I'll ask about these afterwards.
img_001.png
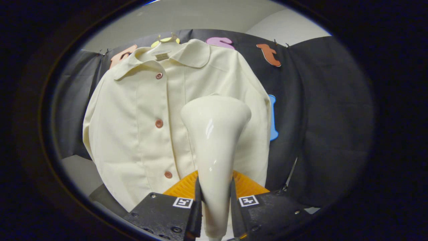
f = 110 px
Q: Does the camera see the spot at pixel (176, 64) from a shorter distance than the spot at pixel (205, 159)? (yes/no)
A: no
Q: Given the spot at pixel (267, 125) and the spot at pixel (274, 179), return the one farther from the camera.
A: the spot at pixel (274, 179)
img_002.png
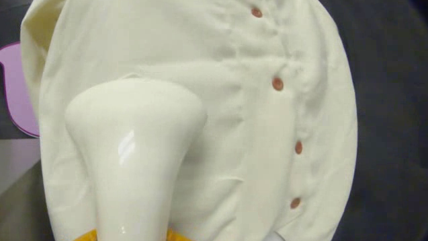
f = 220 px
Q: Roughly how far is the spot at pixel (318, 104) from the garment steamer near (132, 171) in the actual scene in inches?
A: 10.2 inches
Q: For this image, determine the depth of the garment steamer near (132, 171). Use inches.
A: 4.2 inches
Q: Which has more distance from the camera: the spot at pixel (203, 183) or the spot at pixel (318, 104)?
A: the spot at pixel (318, 104)
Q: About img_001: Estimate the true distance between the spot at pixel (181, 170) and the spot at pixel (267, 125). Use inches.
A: 7.1 inches
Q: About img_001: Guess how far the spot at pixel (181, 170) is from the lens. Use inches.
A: 6.4 inches
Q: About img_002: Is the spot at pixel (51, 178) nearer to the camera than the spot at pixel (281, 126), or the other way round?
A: the spot at pixel (51, 178)
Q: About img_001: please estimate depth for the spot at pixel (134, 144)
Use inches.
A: 5.9 inches
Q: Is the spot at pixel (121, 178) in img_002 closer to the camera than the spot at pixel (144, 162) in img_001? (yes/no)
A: yes
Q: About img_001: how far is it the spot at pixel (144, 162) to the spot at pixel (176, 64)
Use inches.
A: 8.5 inches
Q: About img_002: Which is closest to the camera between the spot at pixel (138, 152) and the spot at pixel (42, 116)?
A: the spot at pixel (138, 152)
